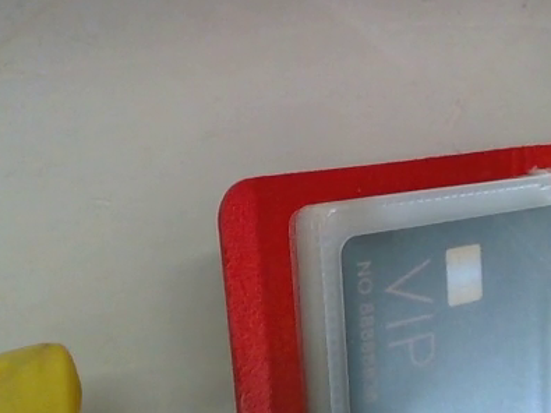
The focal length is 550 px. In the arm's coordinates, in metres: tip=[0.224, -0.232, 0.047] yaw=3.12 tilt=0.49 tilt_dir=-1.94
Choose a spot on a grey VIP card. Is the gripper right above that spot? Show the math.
Grey VIP card: at (458, 370)
Going straight down, the gripper lands at: (346, 366)
Gap right in the picture ≈ 0.023 m
Gap up in the picture ≈ -0.004 m
Picture right, in the arm's axes = (cos(yaw), sin(yaw)) = (cos(3.12), sin(3.12)) = (-1.000, 0.022)
Picture up, in the arm's axes = (-sin(yaw), cos(yaw)) = (-0.022, -1.000)
Move = gap right × picture right + gap up × picture up = 0.023 × (-1.000, 0.022) + (-0.004) × (-0.022, -1.000) = (-0.023, 0.005) m
New position = tip + move = (0.224, -0.232) + (-0.023, 0.005) = (0.201, -0.227) m
Distance to move = √((-0.023)² + 0.005²) = 0.024 m
Lined up (within 0.02 m)? 0.024 ≥ 0.02, so no
